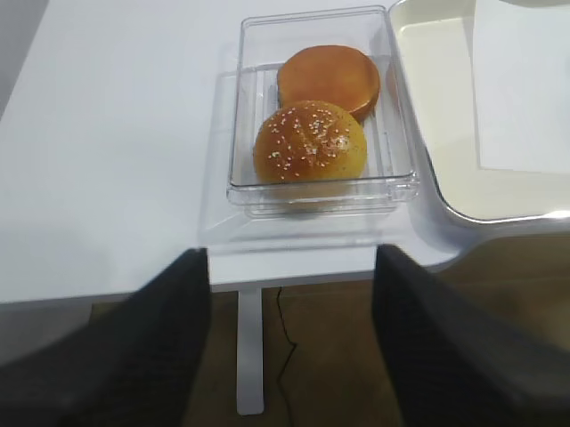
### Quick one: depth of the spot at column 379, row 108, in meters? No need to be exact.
0.40

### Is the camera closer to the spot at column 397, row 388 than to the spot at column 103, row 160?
yep

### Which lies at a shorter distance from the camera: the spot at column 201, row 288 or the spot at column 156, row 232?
spot at column 201, row 288

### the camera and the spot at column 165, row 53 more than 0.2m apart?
yep

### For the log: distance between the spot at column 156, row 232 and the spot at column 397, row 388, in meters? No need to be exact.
0.29

